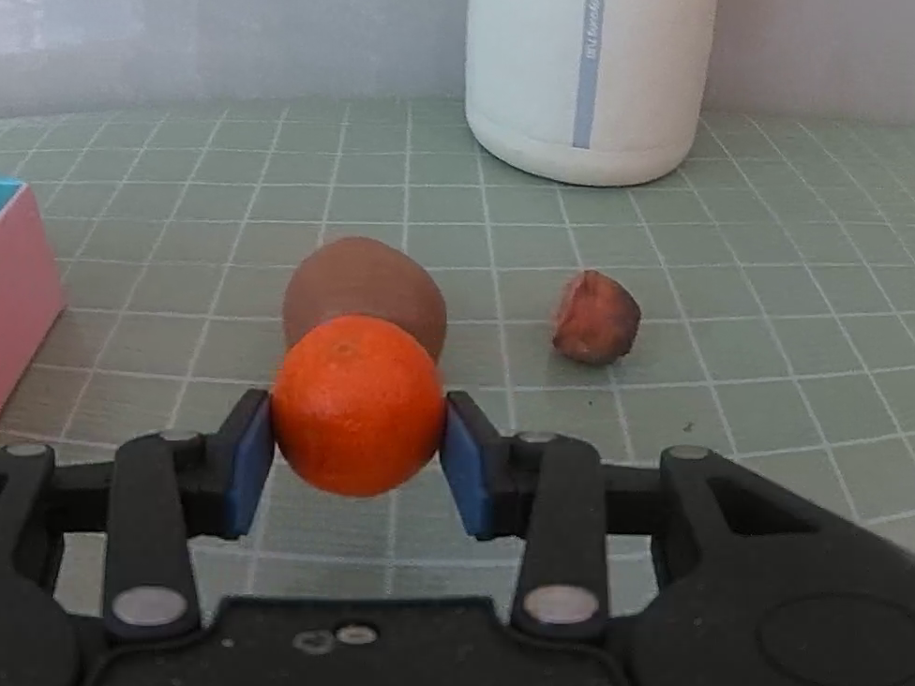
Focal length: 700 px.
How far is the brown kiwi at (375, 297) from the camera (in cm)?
21.7
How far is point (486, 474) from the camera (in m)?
0.094
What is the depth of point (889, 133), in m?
0.371
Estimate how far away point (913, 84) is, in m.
0.383
